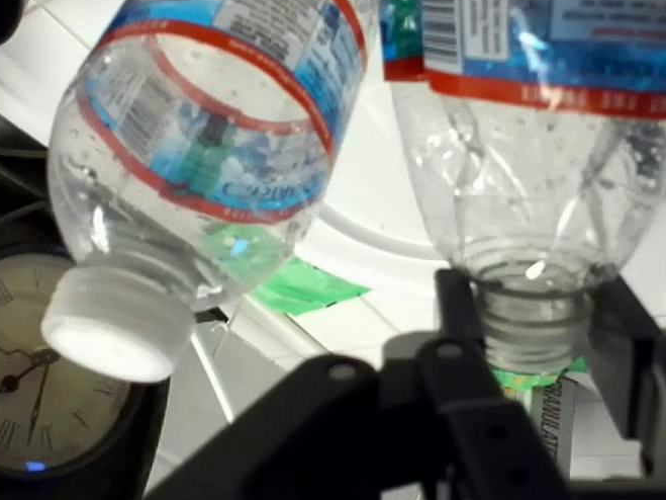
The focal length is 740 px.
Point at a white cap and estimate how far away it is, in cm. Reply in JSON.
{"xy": [115, 324], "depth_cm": 14.4}
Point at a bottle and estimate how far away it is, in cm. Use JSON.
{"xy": [205, 106], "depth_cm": 15.8}
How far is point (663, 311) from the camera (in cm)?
44.7
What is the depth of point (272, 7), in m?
0.174
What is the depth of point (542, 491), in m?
0.085
